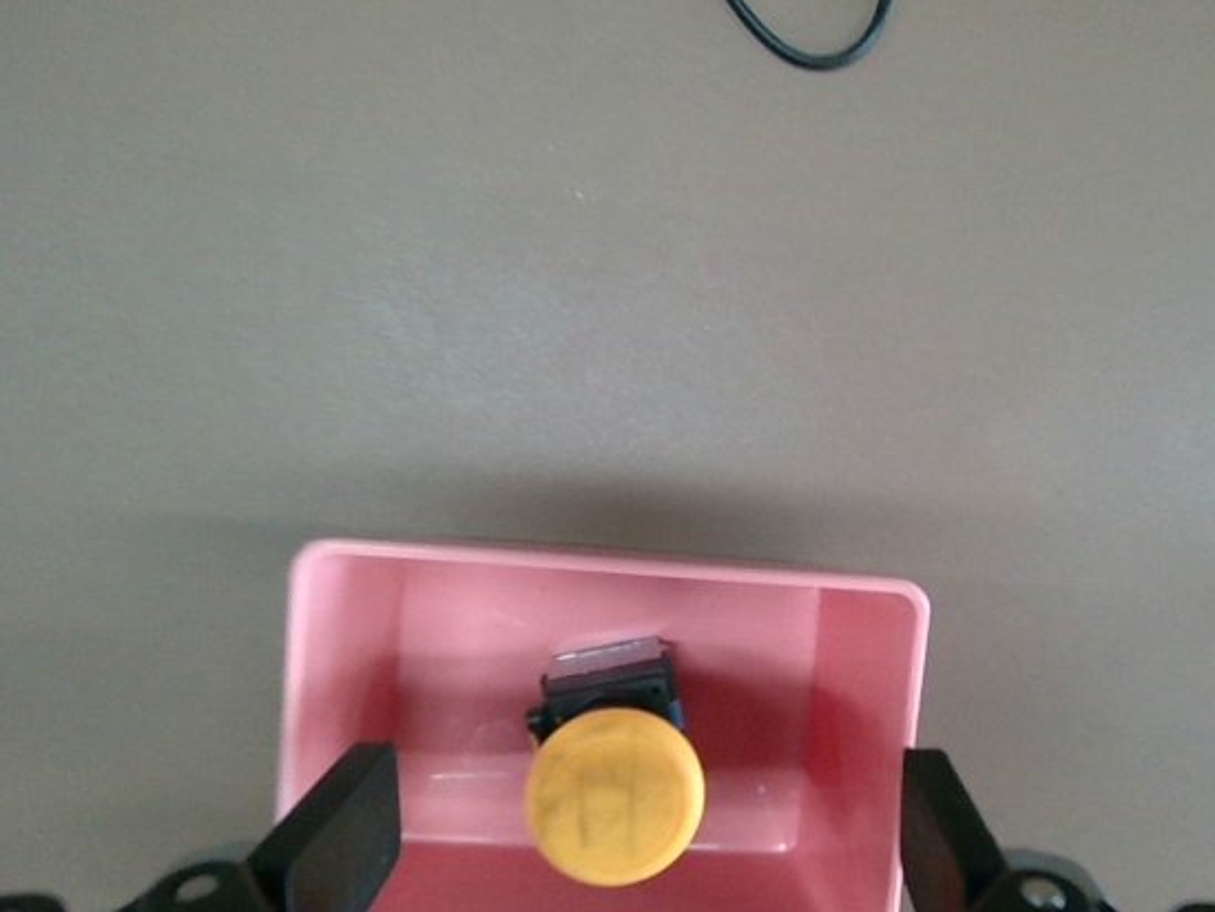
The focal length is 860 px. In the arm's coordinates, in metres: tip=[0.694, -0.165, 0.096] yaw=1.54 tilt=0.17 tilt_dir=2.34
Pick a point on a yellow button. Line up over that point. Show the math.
Yellow button: at (616, 775)
Spot straight below the gripper: (650, 730)
Error right in the image ≈ -0.008 m
Error up in the image ≈ -0.008 m
Image right, in the arm's axes = (cos(yaw), sin(yaw)) = (cos(1.54), sin(1.54)) = (0.031, 1.000)
Image up, in the arm's axes = (-sin(yaw), cos(yaw)) = (-1.000, 0.031)
Move = error right × image right + error up × image up = -0.008 × (0.031, 1.000) + (-0.008) × (-1.000, 0.031) = (0.008, -0.008) m
Target = tip + move = (0.694, -0.165) + (0.008, -0.008) = (0.702, -0.173) m
Length of the move = √(0.008² + (-0.008)²) = 0.011 m
Lined up before moving (within 0.02 m)? 0.011 < 0.02, so yes
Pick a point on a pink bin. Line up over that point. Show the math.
Pink bin: at (421, 647)
Spot straight below the gripper: (650, 730)
Error right in the image ≈ -0.064 m
Error up in the image ≈ 0.005 m
Image right, in the arm's axes = (cos(yaw), sin(yaw)) = (cos(1.54), sin(1.54)) = (0.031, 1.000)
Image up, in the arm's axes = (-sin(yaw), cos(yaw)) = (-1.000, 0.031)
Move = error right × image right + error up × image up = -0.064 × (0.031, 1.000) + 0.005 × (-1.000, 0.031) = (-0.007, -0.064) m
Target = tip + move = (0.694, -0.165) + (-0.007, -0.064) = (0.687, -0.229) m
Length of the move = √((-0.007)² + (-0.064)²) = 0.064 m
Lined up before moving (within 0.02 m)? 0.064 ≥ 0.02, so no
